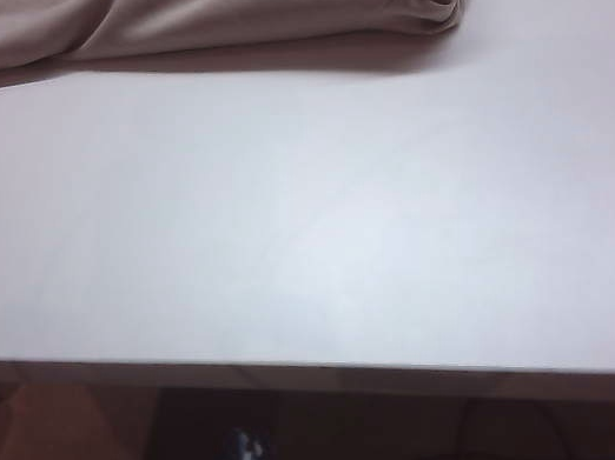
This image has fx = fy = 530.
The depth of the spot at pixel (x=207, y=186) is 9.4 inches.
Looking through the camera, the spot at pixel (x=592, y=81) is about 9.3 inches away.
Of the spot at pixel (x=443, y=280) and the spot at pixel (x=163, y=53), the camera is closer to the spot at pixel (x=443, y=280).
